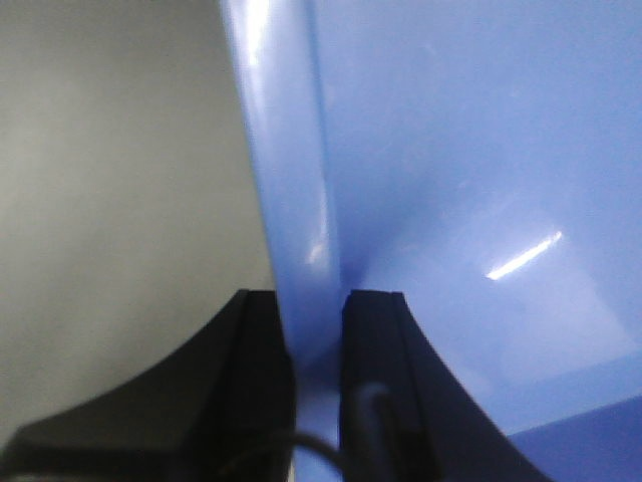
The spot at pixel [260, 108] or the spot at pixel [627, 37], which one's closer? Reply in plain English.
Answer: Looks like the spot at pixel [260, 108].
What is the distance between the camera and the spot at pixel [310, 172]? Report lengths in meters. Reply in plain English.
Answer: About 0.078 m from the camera.
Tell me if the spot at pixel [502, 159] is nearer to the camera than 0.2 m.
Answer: yes
